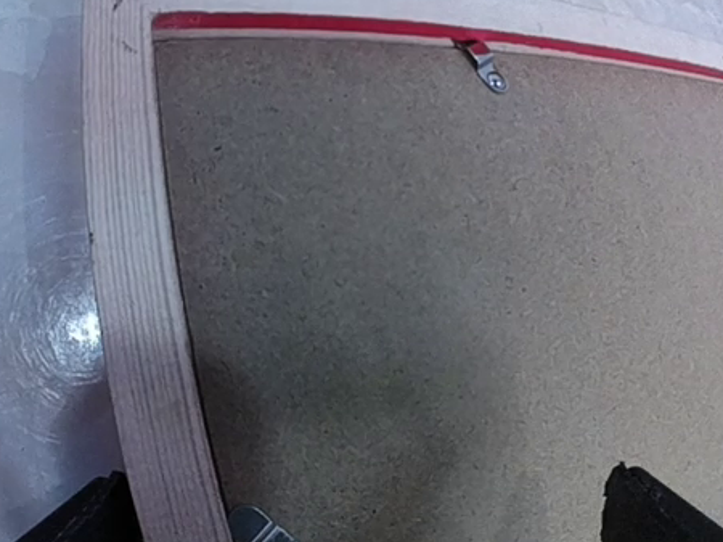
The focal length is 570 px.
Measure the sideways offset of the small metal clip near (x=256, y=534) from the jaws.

2.1 centimeters to the left

